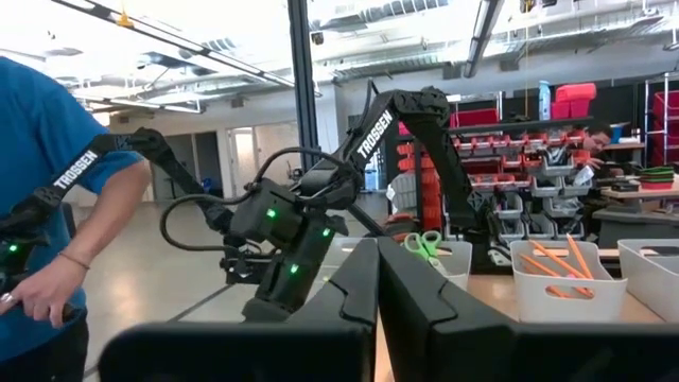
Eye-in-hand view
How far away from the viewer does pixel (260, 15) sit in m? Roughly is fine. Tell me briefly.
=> 3.6m or so.
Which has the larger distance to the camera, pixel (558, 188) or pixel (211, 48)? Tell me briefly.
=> Pixel (211, 48) lies farther out.
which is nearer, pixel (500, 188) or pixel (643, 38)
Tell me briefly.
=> Pixel (500, 188) is nearer.
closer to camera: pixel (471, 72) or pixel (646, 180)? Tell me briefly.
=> Pixel (646, 180) is in front.
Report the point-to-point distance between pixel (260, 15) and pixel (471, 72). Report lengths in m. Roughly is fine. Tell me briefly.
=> They're about 2.6m apart.
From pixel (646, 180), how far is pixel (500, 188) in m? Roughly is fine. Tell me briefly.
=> It's about 0.8m.
